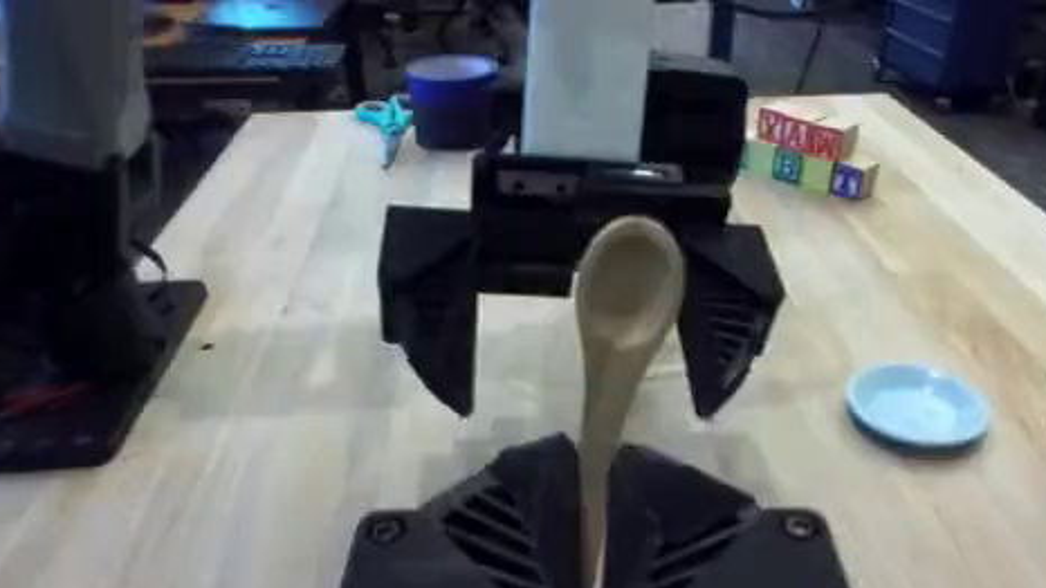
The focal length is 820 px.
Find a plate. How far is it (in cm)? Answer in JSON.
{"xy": [916, 405], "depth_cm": 48.7}
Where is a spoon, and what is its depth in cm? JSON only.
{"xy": [631, 265], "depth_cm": 20.6}
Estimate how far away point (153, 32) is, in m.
1.507
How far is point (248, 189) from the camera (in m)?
0.780
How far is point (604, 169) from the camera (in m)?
0.384
